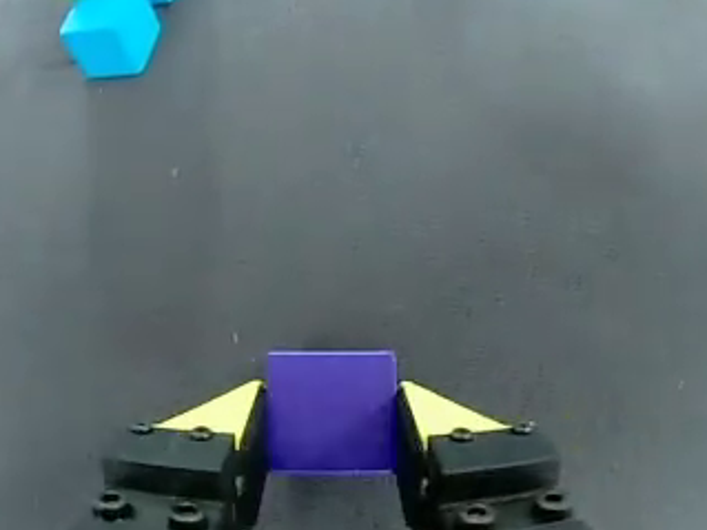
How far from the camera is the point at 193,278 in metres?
0.15

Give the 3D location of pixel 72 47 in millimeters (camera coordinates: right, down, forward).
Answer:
(-117, -88, 153)

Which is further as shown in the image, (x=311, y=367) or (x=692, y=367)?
(x=692, y=367)

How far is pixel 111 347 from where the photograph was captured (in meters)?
0.14

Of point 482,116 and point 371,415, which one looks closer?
point 371,415

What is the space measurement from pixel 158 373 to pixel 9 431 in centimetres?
6.9

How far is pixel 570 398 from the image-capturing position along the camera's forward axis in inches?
5.24

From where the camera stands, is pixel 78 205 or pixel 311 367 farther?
pixel 78 205

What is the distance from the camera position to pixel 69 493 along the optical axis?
0.12 metres

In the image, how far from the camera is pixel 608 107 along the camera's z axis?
0.543ft

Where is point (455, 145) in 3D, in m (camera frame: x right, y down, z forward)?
(0.037, -0.042, 0.160)

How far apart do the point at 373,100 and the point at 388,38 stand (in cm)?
3.4

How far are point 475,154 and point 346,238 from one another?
0.06 meters

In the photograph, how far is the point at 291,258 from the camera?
0.15 m

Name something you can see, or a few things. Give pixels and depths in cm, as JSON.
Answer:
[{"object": "purple cube", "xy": [331, 409], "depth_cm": 10.7}]

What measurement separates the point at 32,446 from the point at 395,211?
154 mm

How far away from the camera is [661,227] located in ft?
0.49

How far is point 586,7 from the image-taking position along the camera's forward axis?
184 mm
